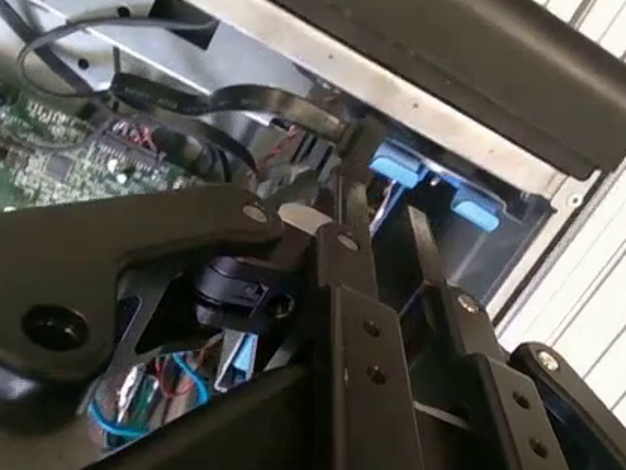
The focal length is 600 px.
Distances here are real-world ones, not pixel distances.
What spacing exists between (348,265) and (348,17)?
8.0 centimetres

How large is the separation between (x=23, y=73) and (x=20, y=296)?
0.295 metres

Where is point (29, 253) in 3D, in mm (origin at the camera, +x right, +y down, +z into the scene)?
(-36, 2, 78)

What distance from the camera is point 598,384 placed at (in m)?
0.416

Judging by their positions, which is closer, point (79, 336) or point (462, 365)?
point (79, 336)

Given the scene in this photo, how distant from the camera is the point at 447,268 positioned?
0.248 metres

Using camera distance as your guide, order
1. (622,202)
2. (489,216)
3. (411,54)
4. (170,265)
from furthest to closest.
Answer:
1. (622,202)
2. (489,216)
3. (411,54)
4. (170,265)

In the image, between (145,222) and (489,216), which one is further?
(489,216)

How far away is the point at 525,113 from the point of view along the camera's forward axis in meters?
0.172

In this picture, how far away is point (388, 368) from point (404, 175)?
0.111m

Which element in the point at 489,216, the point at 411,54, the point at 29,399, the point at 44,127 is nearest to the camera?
the point at 29,399

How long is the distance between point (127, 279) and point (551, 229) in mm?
147

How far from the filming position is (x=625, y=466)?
9.2cm

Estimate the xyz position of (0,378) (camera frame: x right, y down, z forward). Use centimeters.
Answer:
(-3.3, 1.5, 6.5)

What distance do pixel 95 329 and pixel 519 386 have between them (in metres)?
0.065

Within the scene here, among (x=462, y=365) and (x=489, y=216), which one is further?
(x=489, y=216)

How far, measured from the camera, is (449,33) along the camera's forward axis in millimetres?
165

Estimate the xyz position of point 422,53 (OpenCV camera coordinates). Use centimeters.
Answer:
(3.1, -5.1, 16.6)

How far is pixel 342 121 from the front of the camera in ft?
0.521

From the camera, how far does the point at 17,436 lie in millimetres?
68

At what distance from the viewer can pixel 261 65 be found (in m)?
0.235

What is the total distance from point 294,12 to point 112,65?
0.619 feet

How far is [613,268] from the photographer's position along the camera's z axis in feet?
1.247
